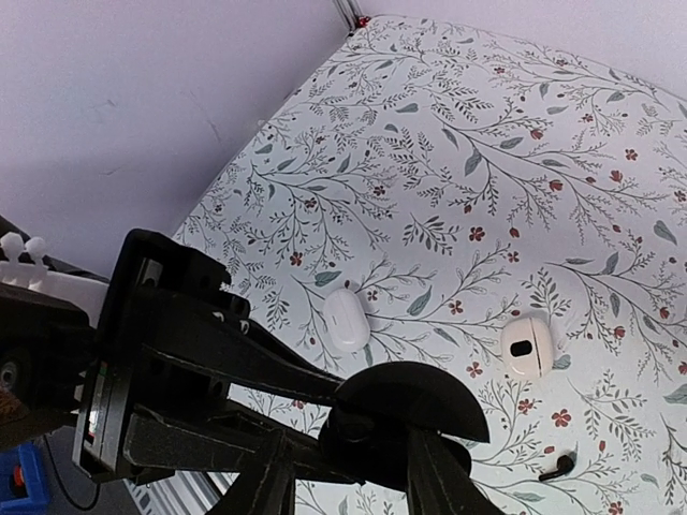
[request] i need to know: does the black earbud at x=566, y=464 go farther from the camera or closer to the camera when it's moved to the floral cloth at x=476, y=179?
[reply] farther
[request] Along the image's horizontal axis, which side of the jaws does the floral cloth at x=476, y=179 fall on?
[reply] right
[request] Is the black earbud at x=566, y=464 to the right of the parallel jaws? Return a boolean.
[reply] true
